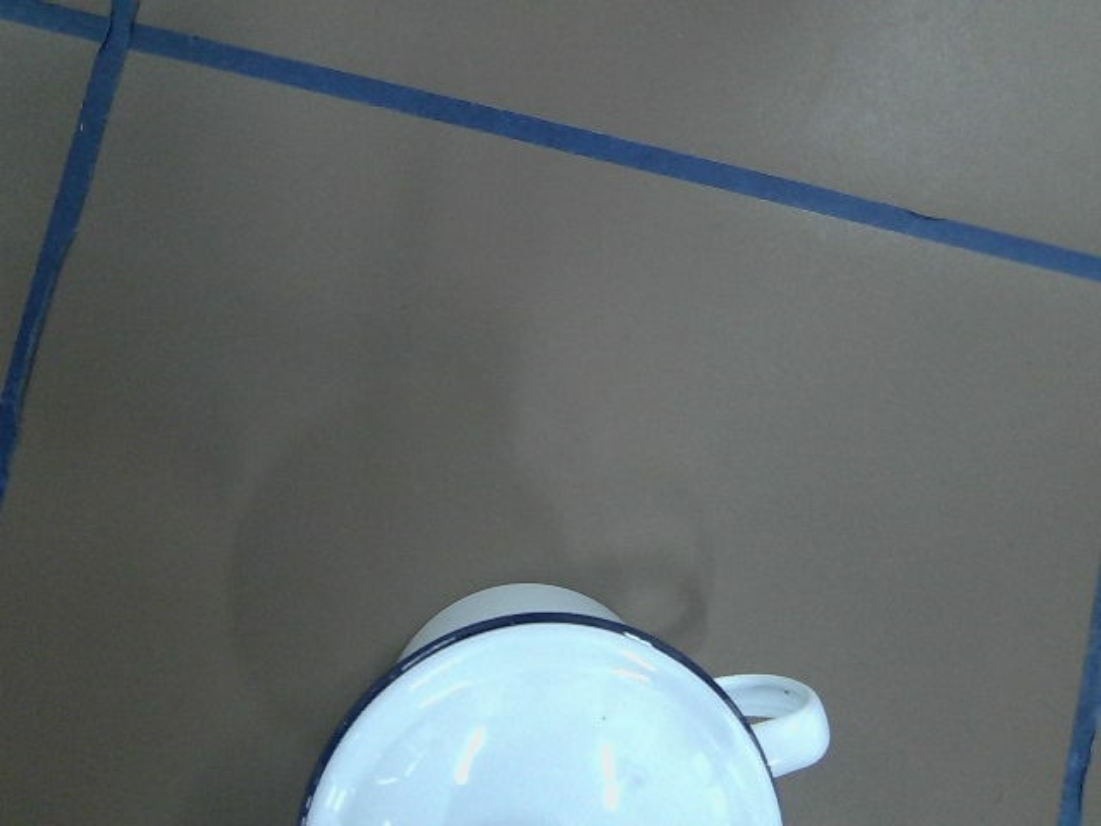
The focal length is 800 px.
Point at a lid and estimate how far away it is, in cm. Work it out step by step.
Pixel: (528, 718)
Endpoints: (346, 720), (744, 720)
Apparent size = 744 − 346 = 398 px
Physical size ≈ 8.9 cm
Distance = focal length × physical size ÷ apparent size = 800 × 8.9 ÷ 398 = 17.9 cm
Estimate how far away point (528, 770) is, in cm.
17.4
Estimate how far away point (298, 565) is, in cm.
27.4
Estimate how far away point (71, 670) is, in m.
0.27
